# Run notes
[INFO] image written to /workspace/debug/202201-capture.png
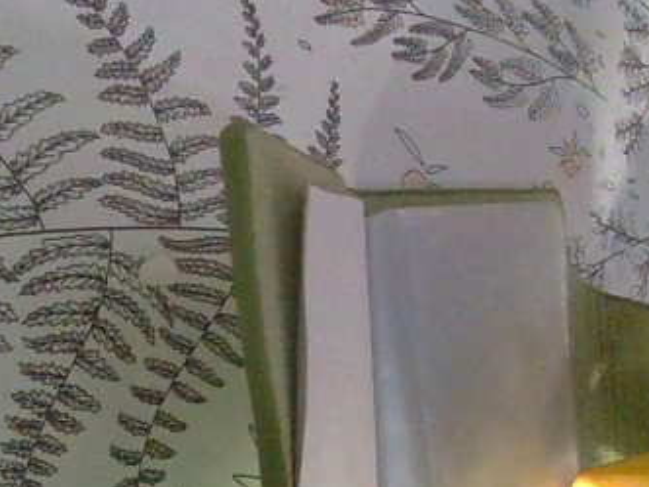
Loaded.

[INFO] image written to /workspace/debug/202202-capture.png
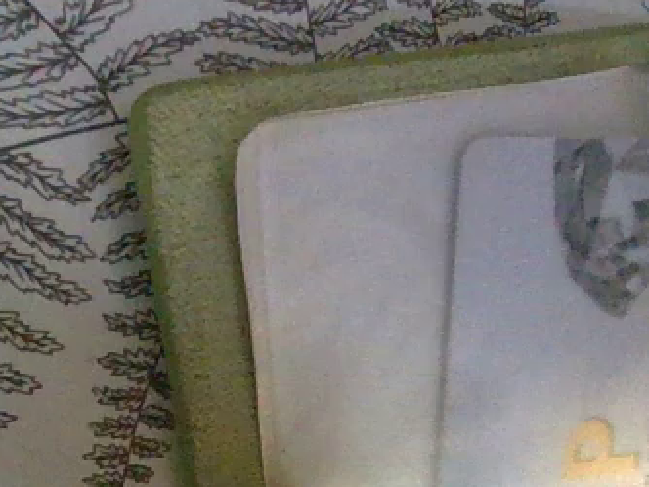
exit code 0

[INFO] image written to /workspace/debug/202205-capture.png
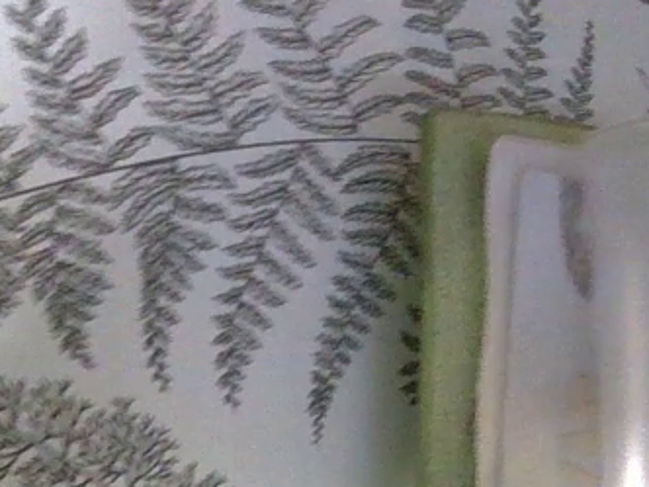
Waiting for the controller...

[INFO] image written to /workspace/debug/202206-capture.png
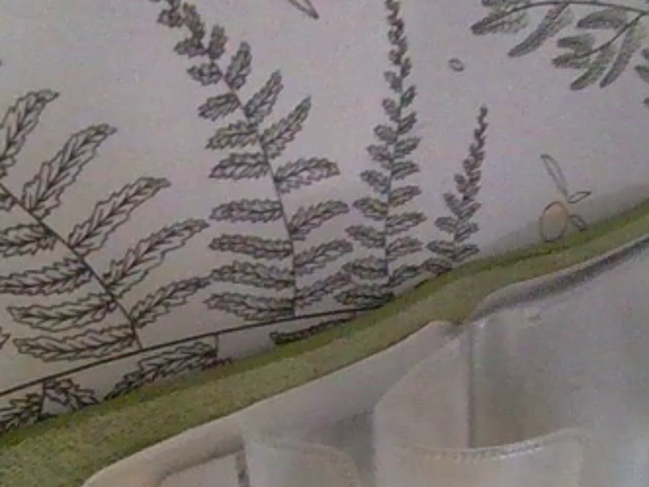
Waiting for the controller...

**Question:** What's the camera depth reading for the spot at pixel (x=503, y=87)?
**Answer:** It's roughly 0.133 m from the lens.

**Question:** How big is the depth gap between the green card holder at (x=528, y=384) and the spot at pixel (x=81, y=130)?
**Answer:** My estimate is 0.056 m.

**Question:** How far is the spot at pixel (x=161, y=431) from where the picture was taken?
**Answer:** 0.097 m or so.

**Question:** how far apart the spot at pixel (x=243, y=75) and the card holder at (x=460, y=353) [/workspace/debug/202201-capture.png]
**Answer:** About 0.074 m apart.

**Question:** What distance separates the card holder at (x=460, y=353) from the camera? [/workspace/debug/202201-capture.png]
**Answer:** Looks like 0.165 m.

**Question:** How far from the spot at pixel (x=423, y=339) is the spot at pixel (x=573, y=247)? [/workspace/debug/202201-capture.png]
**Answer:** Straight line: 0.075 m.

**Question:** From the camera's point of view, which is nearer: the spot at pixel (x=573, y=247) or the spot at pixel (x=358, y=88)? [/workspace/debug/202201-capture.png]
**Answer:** The spot at pixel (x=358, y=88), it seems.

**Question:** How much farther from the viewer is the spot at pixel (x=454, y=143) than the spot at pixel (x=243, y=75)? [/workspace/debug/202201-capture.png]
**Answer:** By about 0.039 m.

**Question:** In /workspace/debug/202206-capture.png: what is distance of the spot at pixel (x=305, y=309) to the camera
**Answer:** About 0.114 m from the camera.

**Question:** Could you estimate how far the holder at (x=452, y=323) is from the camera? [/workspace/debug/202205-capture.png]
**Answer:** The depth is 0.137 m.

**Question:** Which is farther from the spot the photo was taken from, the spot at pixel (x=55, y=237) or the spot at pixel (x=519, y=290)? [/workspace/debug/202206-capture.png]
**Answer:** It would be the spot at pixel (x=519, y=290).

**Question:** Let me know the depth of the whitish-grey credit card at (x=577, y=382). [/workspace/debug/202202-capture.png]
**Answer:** 0.099 m or so.

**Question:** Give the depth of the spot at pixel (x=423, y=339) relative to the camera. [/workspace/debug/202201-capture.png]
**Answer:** Looks like 0.159 m.

